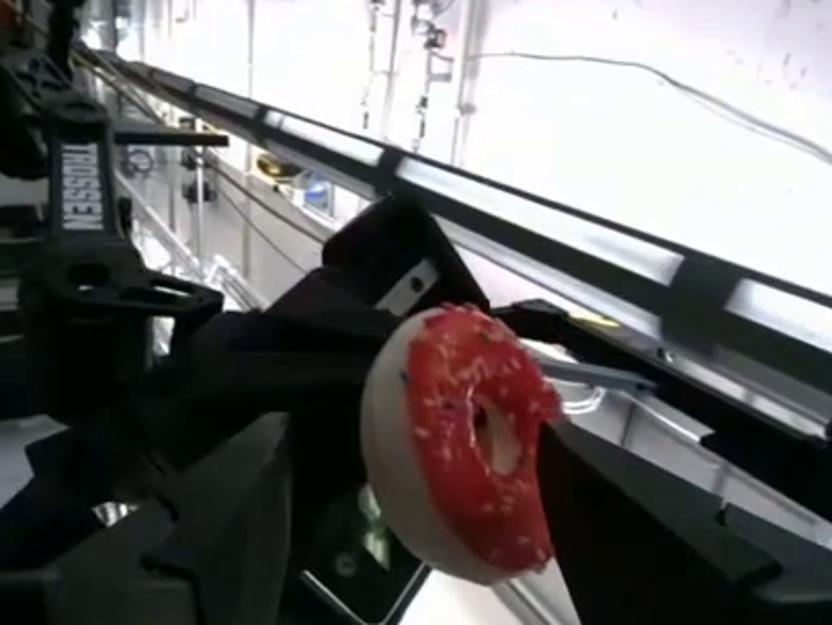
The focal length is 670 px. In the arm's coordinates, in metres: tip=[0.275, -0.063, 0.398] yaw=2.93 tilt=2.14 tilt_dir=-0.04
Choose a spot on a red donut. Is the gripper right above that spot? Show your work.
Red donut: at (462, 398)
Spot straight below the gripper: (425, 446)
Offset right in the picture ~ -0.003 m
Offset up in the picture ~ -0.006 m (measured parallel to the ground, though from here the point appears above the landing spot)
Picture right, in the arm's axes = (cos(yaw), sin(yaw)) = (cos(2.93), sin(2.93)) = (-0.978, 0.210)
Picture up, in the arm's axes = (-sin(yaw), cos(yaw)) = (-0.210, -0.978)
Move = offset right * picture right + offset up * picture up = -0.003 * (-0.978, 0.210) + (-0.006) * (-0.210, -0.978) = (0.004, 0.005) m
Goal = tip + move = (0.275, -0.063) + (0.004, 0.005) = (0.279, -0.058) m
Distance to move = sqrt(0.004**2 + 0.005**2) = 0.006 m
Lined up (within 0.02 m)? 0.006 < 0.02, so yes
